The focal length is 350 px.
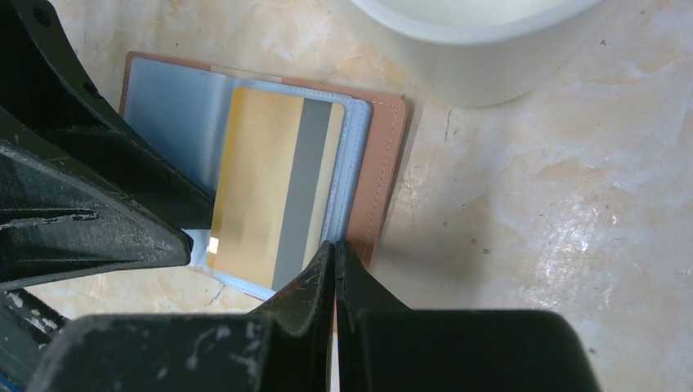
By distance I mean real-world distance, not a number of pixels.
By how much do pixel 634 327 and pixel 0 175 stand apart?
22.2cm

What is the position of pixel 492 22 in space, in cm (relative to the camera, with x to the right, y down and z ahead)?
(5.4, -6.5, 12.9)

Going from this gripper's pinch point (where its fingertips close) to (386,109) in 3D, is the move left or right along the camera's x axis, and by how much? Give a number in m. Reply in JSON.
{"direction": "right", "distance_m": 0.020}

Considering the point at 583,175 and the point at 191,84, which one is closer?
the point at 583,175

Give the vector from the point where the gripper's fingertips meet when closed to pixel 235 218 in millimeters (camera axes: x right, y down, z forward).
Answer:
(-47, -11, 12)

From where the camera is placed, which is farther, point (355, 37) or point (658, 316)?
point (355, 37)

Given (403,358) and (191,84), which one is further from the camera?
(191,84)

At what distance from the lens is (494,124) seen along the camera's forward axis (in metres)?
0.131

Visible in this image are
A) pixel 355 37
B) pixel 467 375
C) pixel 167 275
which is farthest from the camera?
pixel 167 275

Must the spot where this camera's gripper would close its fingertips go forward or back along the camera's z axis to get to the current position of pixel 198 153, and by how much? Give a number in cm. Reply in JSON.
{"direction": "forward", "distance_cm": 2.6}

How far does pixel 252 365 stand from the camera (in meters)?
0.031

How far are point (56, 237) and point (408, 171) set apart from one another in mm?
136

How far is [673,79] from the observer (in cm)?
11.1

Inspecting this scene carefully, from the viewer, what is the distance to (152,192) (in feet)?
0.531

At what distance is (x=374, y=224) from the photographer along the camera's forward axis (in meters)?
0.147

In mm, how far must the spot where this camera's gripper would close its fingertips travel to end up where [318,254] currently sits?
23

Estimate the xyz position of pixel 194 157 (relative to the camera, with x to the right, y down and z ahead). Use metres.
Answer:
(-0.076, -0.021, 0.176)

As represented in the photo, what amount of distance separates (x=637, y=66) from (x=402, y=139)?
81mm

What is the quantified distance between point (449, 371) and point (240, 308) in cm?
16.6

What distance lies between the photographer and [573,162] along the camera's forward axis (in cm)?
12.3

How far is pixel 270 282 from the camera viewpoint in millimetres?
159

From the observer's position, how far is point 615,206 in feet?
0.389

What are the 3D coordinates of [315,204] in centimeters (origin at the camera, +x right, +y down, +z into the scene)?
(-1.3, 0.3, 14.9)

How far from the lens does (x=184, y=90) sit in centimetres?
17.7

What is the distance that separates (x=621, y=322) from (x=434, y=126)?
0.095m

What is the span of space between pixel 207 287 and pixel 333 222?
0.086m

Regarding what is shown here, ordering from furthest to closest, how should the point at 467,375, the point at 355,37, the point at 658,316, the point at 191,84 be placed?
1. the point at 191,84
2. the point at 355,37
3. the point at 658,316
4. the point at 467,375
